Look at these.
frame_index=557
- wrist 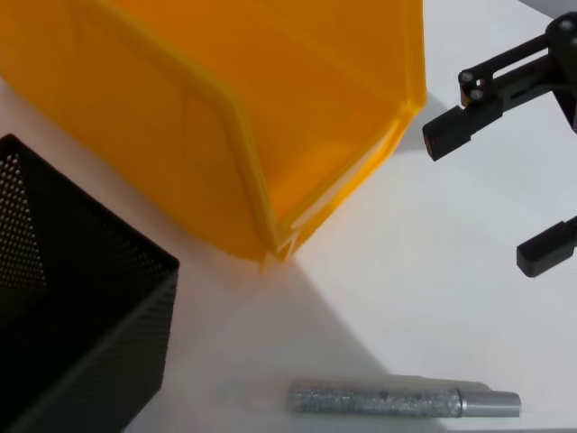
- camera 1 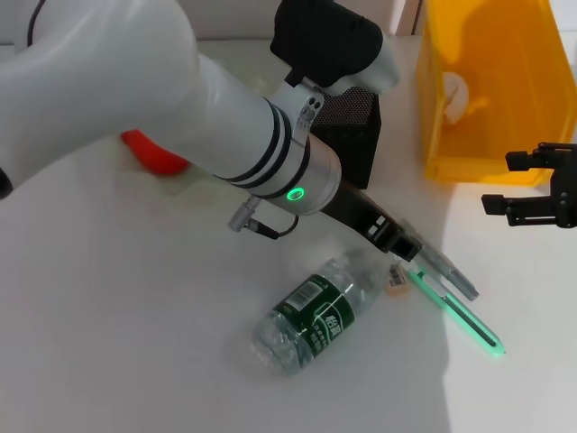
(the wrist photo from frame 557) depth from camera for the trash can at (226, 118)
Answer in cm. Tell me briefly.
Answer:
Estimated at 19.5 cm.
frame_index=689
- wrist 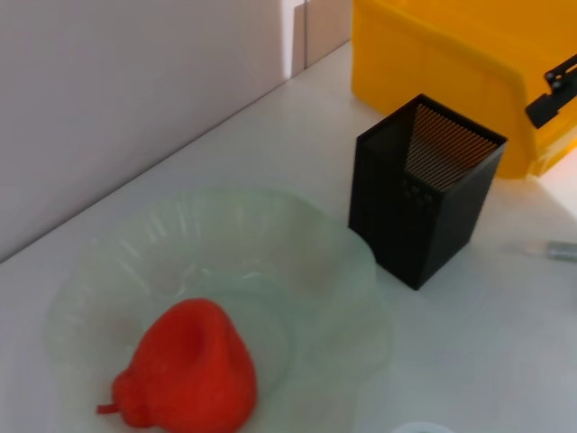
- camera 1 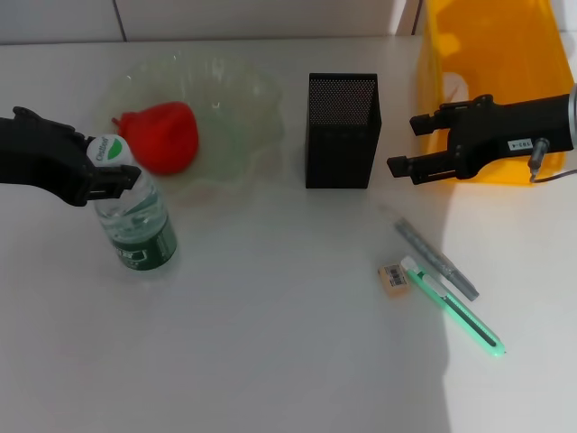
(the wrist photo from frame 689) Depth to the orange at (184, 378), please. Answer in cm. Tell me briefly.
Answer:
Around 30.7 cm.
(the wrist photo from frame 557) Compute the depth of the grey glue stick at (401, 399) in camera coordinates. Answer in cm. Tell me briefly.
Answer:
Close to 25.3 cm.
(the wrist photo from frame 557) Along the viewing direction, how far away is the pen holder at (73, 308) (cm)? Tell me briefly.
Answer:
Roughly 24.8 cm from the viewpoint.
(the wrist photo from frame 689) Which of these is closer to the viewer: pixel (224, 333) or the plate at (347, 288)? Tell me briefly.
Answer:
Going with pixel (224, 333).
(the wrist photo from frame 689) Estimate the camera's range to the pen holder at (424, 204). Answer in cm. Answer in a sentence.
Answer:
The pen holder at (424, 204) sits about 35.1 cm away.
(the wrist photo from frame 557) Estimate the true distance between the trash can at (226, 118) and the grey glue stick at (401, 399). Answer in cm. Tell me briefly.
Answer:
Somewhere around 15.1 cm.
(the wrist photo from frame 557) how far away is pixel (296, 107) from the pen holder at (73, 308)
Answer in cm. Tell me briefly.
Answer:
17.3 cm
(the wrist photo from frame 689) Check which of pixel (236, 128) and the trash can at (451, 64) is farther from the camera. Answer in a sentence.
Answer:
The farther one is pixel (236, 128).
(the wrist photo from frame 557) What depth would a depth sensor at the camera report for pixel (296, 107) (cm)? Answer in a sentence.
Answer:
It's about 33.5 cm away.
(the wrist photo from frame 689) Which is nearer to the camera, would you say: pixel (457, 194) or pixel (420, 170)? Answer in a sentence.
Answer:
Pixel (457, 194) is nearer.
